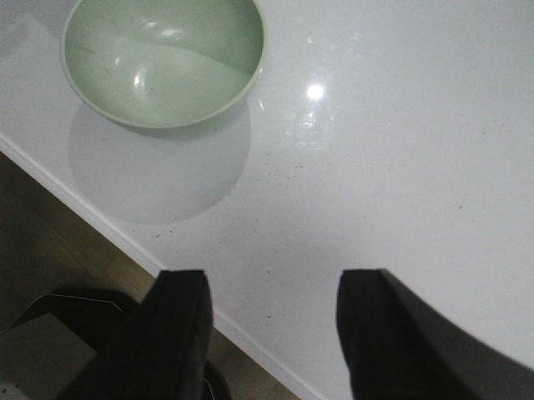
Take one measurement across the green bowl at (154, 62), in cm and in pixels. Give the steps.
Physical span ~ 12.6 cm
Edge pixels: (62, 64), (259, 64)
Apparent span = 259 - 62 = 197 px
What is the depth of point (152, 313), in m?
0.090
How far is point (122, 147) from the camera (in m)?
0.311
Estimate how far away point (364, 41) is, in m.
0.351
